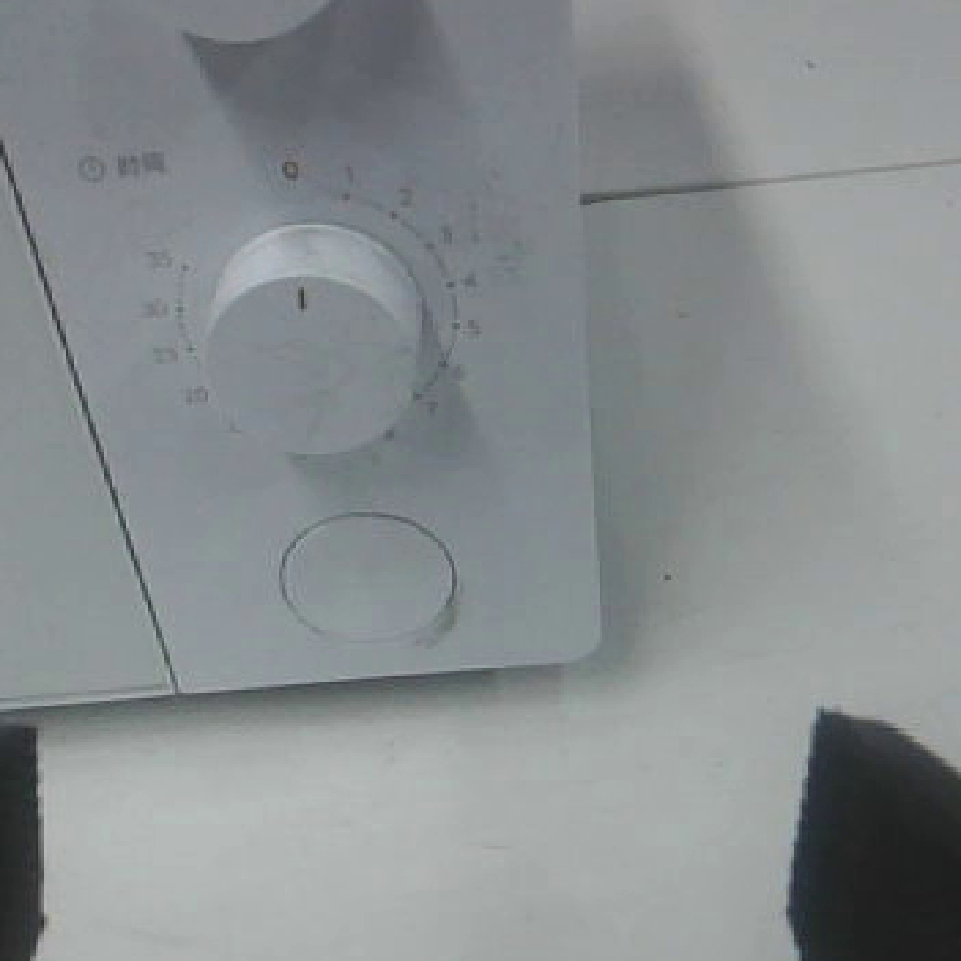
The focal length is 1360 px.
How far left/right must the TCP travel to sit in line with the timer knob located at 313,340? Reply in plain English.

Looks like 1.4 cm left.

Does the TCP fall short of the timer knob located at 313,340 after 21 cm along its heading?

No

